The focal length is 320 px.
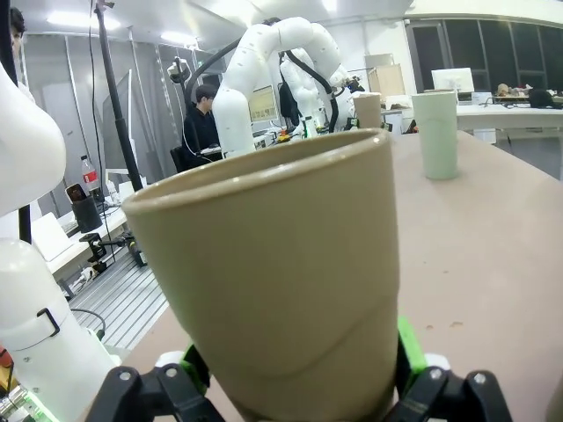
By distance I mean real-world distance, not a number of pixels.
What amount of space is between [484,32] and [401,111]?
4.56 meters

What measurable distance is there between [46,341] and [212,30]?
575.1 centimetres

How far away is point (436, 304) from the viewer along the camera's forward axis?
243 mm

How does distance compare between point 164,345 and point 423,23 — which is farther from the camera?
point 423,23

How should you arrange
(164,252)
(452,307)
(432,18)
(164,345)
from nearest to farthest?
1. (164,252)
2. (452,307)
3. (164,345)
4. (432,18)

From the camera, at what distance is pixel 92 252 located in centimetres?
79.1

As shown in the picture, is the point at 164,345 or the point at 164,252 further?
the point at 164,345

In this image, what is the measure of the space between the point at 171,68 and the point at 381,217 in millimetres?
2950

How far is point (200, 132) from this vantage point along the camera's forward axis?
3001 millimetres

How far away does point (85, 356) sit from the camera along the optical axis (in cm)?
32.6

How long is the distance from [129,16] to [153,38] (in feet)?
3.49

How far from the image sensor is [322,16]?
4798 millimetres

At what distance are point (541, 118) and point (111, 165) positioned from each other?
240.1 cm

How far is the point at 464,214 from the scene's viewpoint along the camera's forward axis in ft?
1.27

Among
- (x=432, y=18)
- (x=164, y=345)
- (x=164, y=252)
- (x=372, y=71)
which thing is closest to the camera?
(x=164, y=252)

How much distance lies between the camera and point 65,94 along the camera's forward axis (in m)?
3.14

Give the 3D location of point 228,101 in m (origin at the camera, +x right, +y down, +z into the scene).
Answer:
(-0.152, -0.355, 0.873)

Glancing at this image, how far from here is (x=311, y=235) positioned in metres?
0.06

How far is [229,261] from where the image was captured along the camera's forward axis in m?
0.06

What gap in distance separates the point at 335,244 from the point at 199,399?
58 mm

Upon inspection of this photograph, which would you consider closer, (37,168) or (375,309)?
(375,309)

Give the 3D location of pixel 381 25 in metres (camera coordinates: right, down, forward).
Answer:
(1.879, -3.658, 4.825)

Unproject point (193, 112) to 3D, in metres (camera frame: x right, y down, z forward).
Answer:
(-0.855, -1.085, 2.923)
